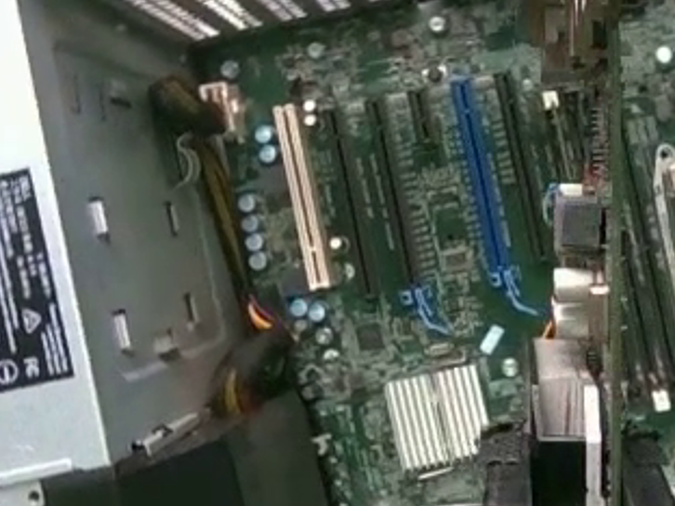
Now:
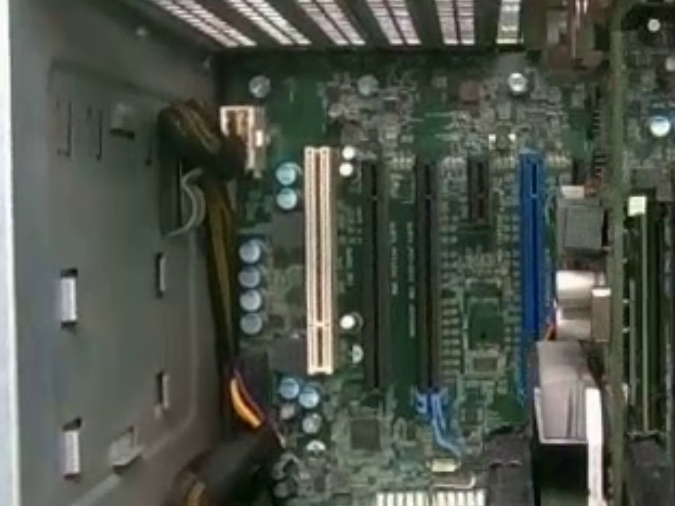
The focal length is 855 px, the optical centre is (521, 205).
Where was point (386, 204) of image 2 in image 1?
[349, 143]
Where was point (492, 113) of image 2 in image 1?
[421, 52]
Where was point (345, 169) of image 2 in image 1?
[309, 120]
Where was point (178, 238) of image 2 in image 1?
[183, 193]
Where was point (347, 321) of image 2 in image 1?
[335, 242]
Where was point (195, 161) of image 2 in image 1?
[184, 126]
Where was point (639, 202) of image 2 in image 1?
[551, 96]
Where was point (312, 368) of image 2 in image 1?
[313, 285]
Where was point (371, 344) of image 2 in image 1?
[358, 261]
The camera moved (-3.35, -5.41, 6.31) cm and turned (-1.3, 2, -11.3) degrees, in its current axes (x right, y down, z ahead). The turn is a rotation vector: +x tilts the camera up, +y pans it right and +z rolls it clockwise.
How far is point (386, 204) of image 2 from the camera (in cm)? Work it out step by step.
Same point in image 1: (349, 143)
Lens distortion: small
Corrected for the turn = (349, 143) rotated by (1.3, -2, 11.3) degrees = (335, 87)
Parallax in y = 87 - 204 = -117 px
Pixels from centre = 87 - 205 = -118 px
Depth = (focal length · move down - pixels from centre · move ahead) / parallax = (855 · (-5.41) - (-118) · 6.31) / (-117) = (-4625.55 - (-744.58)) / (-117) = -3880.97 / (-117) = 33.2 cm
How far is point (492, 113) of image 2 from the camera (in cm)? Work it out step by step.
Same point in image 1: (421, 52)
Lens distortion: small
Corrected for the turn = (421, 52) rotated by (1.3, -2, 11.3) degrees = (424, 12)
Parallax in y = 12 - 113 = -101 px
Pixels from centre = 12 - 205 = -193 px
Depth = (focal length · move down - pixels from centre · move ahead) / parallax = (855 · (-5.41) - (-193) · 6.31) / (-101) = (-4625.55 - (-1217.83)) / (-101) = -3407.72 / (-101) = 33.7 cm
